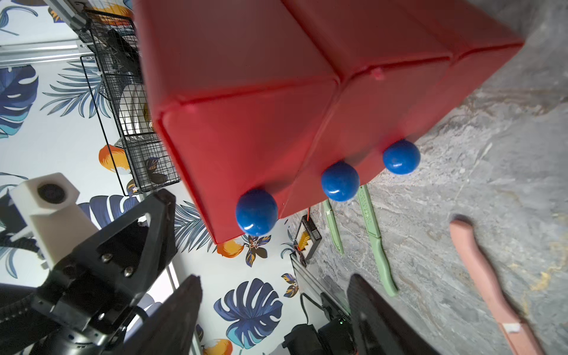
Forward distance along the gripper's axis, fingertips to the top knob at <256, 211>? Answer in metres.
about 0.045 m
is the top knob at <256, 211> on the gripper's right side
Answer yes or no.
no
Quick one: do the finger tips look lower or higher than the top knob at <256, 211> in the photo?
lower
